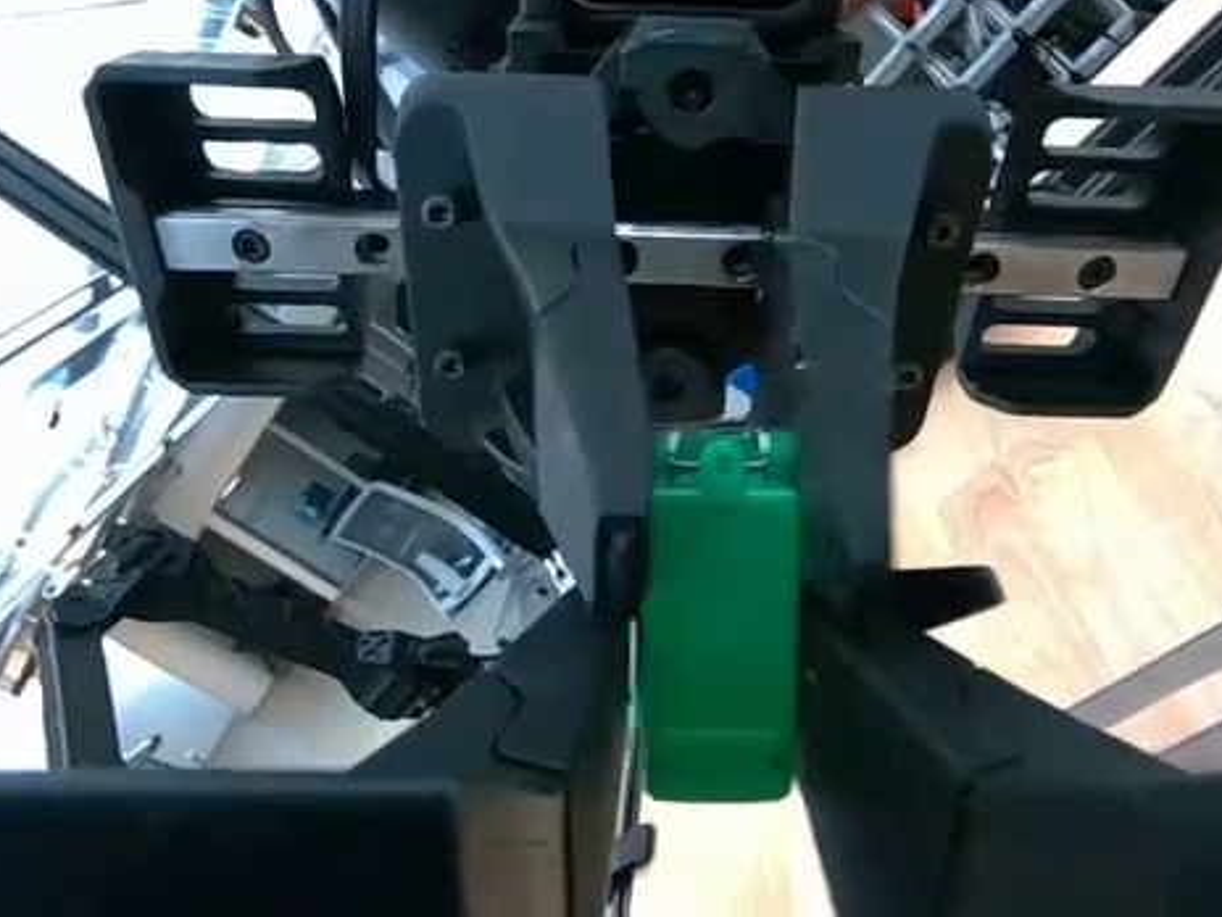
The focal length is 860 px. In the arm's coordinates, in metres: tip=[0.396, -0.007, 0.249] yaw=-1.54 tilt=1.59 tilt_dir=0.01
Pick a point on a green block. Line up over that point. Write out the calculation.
Green block: at (720, 602)
Going straight down, the gripper lands at: (696, 593)
Offset right in the picture ≈ 0.007 m
Offset up in the picture ≈ -0.019 m
Picture right, in the arm's axes = (cos(yaw), sin(yaw)) = (cos(-1.54), sin(-1.54)) = (0.031, -1.000)
Picture up, in the arm's axes = (-sin(yaw), cos(yaw)) = (1.000, 0.031)
Move = offset right × picture right + offset up × picture up = 0.007 × (0.031, -1.000) + (-0.019) × (1.000, 0.031) = (-0.019, -0.008) m
Goal = tip + move = (0.396, -0.007) + (-0.019, -0.008) = (0.377, -0.015) m
Length of the move = √((-0.019)² + (-0.008)²) = 0.021 m
Lined up before moving (within 0.02 m)? 0.021 ≥ 0.02, so no
